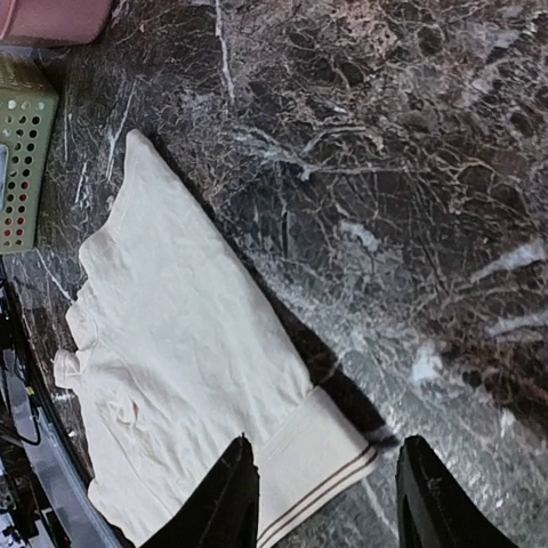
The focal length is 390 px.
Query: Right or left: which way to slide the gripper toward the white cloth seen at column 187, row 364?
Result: For the white cloth seen at column 187, row 364, it's left.
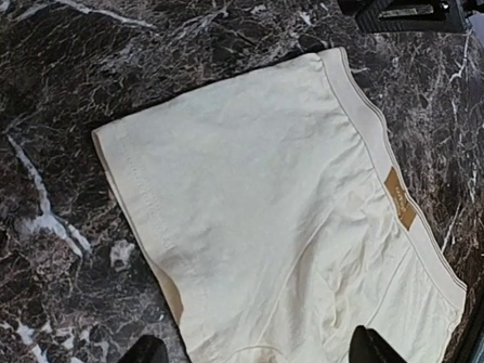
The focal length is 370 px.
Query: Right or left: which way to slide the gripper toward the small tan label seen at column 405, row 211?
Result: For the small tan label seen at column 405, row 211, it's right.
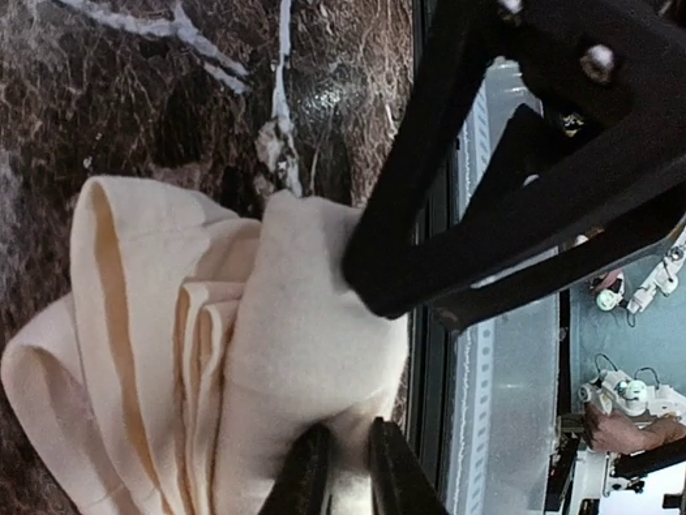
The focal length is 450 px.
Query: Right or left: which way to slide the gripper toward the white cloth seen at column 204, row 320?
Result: For the white cloth seen at column 204, row 320, it's left.
